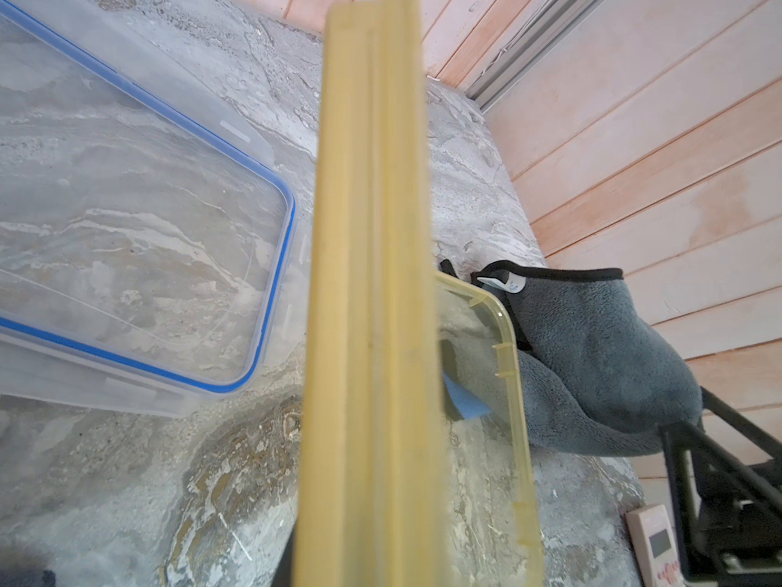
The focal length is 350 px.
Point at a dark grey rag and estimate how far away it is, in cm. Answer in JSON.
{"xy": [609, 383], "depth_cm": 26.9}
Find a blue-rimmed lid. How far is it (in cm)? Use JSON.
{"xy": [61, 221], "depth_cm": 17.0}
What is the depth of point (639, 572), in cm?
37.6
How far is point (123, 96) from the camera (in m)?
0.207
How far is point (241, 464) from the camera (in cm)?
18.2
